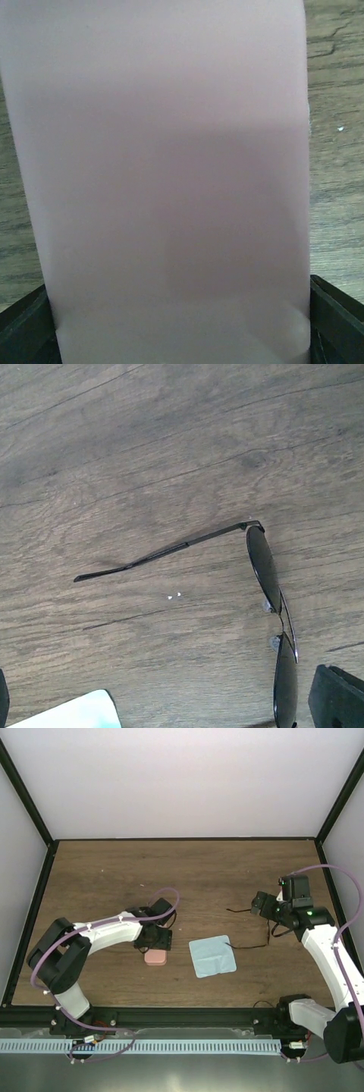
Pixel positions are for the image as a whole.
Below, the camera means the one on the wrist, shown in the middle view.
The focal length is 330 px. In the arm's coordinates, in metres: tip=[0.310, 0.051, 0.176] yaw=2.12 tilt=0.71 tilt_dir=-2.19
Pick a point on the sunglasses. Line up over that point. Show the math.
Sunglasses: at (263, 565)
Where the gripper would land: (226, 655)
Offset right in the image ≈ 0.030 m
Offset up in the image ≈ 0.058 m
Image right, in the arm's axes = (cos(yaw), sin(yaw)) = (cos(2.12), sin(2.12)) = (-0.522, 0.853)
Image up, in the arm's axes = (-sin(yaw), cos(yaw)) = (-0.853, -0.522)
Move = offset right * image right + offset up * image up = 0.030 * (-0.522, 0.853) + 0.058 * (-0.853, -0.522) = (-0.065, -0.005) m
Target = tip + move = (0.310, 0.051) + (-0.065, -0.005) = (0.245, 0.046) m
Distance to move = sqrt((-0.065)^2 + (-0.005)^2) = 0.065 m
Already lined up (within 0.02 m)? 0.065 >= 0.02, so no
